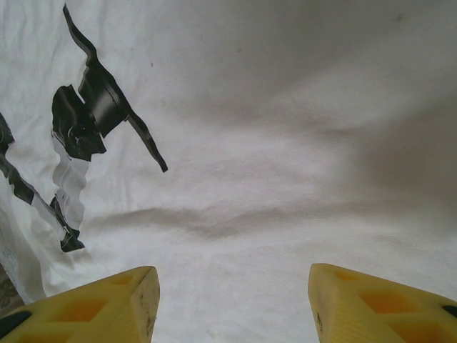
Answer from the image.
[request] How far does the fabric near column 300, row 119 sit from the gripper fingertips?
a. 65 mm
b. 30 mm
[reply] a
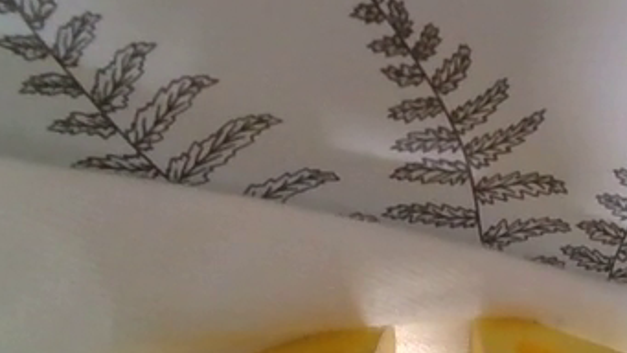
[request] How far does the cloth near column 6, row 296 sit from the gripper fingertips?
a. 16 mm
b. 29 mm
c. 50 mm
[reply] c
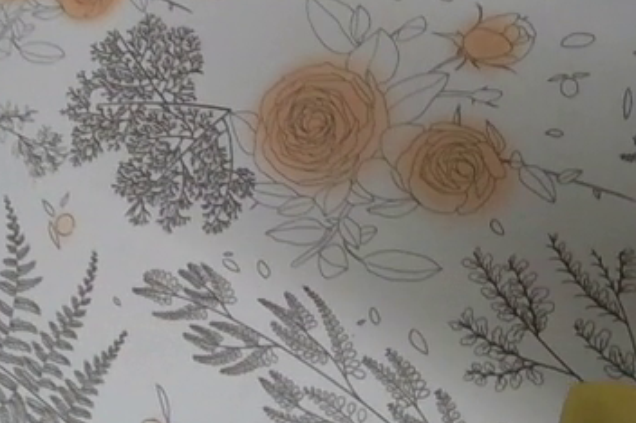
[request] How far does the fabric near column 205, row 112 sit from the gripper fingertips?
a. 205 mm
b. 292 mm
c. 144 mm
[reply] c
